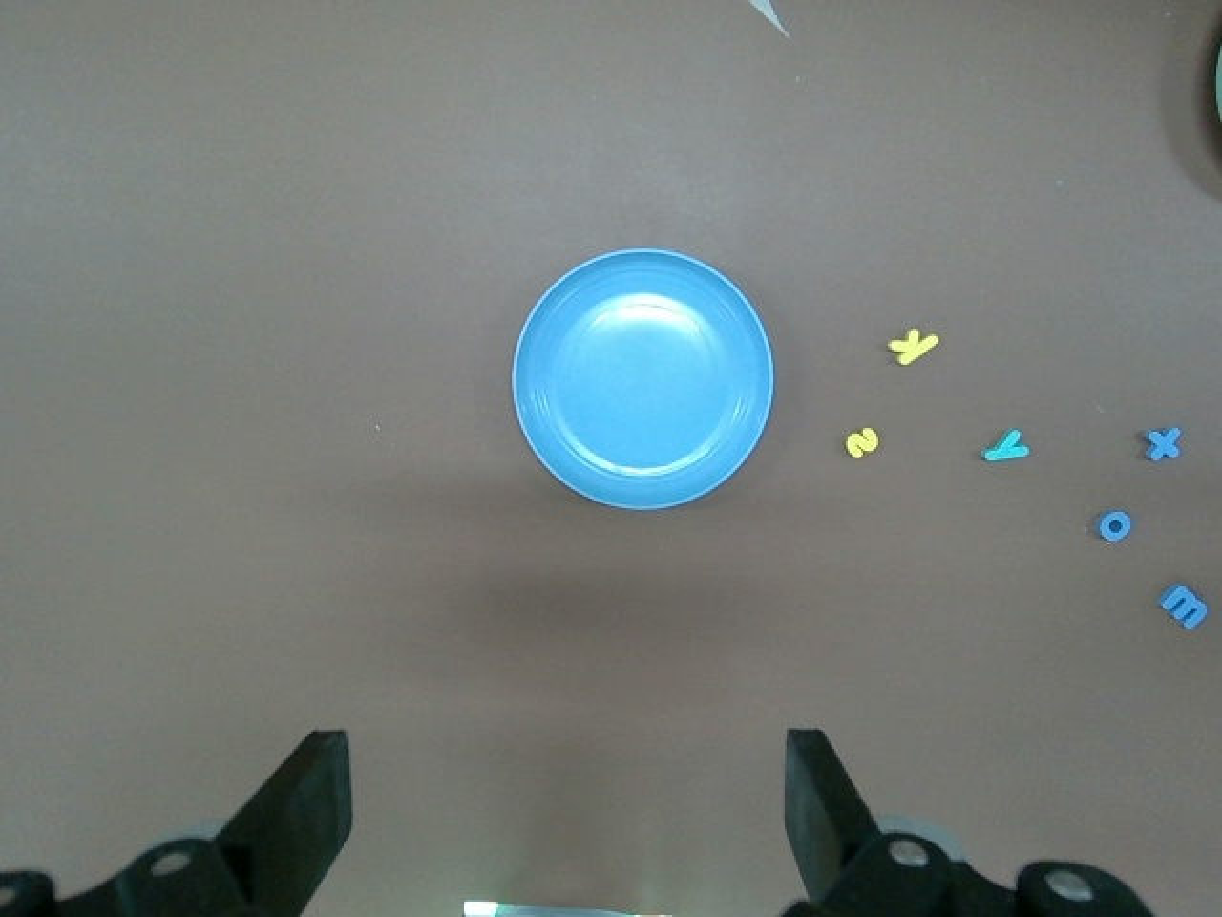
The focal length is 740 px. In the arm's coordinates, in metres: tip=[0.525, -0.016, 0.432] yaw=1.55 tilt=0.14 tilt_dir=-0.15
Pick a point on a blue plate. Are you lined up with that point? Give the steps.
Blue plate: at (646, 379)
Spot straight below the gripper: (613, 424)
Gap right in the picture: about 0.026 m
Gap up in the picture: about 0.036 m
Picture right, in the arm's axes = (cos(yaw), sin(yaw)) = (cos(1.55), sin(1.55)) = (0.021, 1.000)
Picture up, in the arm's axes = (-sin(yaw), cos(yaw)) = (-1.000, 0.021)
Move = gap right * picture right + gap up * picture up = 0.026 * (0.021, 1.000) + 0.036 * (-1.000, 0.021) = (-0.035, 0.027) m
Goal = tip + move = (0.525, -0.016) + (-0.035, 0.027) = (0.490, 0.011) m
Distance to move = sqrt((-0.035)^2 + 0.027^2) = 0.044 m
Lined up (within 0.02 m)? 0.044 >= 0.02, so no
